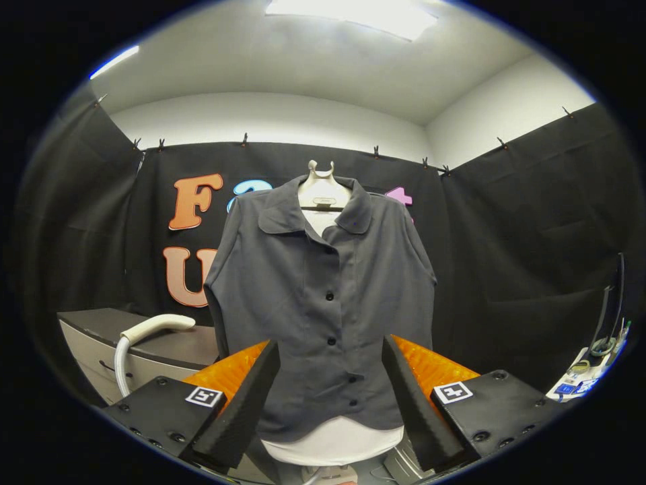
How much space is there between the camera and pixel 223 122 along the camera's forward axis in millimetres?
1507

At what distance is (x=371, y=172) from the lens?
4.082 feet

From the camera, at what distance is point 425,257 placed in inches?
17.13

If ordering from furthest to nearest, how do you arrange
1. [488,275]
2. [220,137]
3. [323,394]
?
[220,137], [488,275], [323,394]

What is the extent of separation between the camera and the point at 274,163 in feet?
3.854

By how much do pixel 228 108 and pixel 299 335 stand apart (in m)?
2.196

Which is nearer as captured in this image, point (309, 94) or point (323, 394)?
point (323, 394)

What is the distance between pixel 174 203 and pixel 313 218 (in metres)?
1.017

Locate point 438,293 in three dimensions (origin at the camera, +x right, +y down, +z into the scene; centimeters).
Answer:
(68.6, 34.2, 115.4)

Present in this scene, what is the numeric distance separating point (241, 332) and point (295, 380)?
0.142 meters

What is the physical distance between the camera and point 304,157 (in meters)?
1.205

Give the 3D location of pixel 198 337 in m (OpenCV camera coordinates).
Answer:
(-0.321, 0.271, 0.447)

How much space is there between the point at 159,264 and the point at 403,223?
1206 millimetres

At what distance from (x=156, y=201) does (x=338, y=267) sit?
120.7 cm

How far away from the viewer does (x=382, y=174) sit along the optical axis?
1.255 meters

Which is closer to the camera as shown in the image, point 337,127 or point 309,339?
point 309,339

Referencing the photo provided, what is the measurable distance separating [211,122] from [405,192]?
1.733 meters

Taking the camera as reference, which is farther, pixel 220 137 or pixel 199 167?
pixel 220 137

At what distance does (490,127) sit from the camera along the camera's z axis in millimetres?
1180

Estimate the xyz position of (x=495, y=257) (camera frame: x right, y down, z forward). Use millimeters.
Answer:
(970, 86, 964)

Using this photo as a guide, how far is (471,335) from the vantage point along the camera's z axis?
38.63 inches

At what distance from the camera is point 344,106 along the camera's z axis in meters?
1.863

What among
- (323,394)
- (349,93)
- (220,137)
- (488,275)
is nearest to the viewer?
(323,394)
